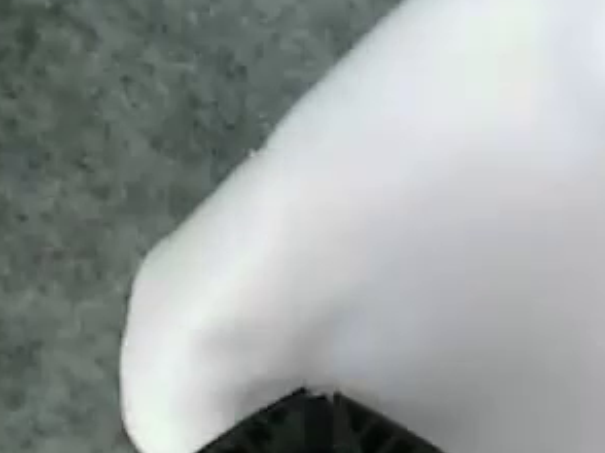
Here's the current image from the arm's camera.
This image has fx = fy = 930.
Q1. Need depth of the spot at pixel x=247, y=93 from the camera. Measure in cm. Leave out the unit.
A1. 13.0

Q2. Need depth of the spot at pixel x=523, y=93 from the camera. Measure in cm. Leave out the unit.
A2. 12.1

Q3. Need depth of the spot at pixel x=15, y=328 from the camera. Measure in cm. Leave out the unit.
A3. 15.7

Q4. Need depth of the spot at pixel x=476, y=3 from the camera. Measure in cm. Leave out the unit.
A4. 11.8

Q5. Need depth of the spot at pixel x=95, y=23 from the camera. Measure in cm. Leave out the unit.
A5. 12.9

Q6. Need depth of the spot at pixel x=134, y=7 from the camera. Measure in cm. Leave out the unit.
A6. 12.7

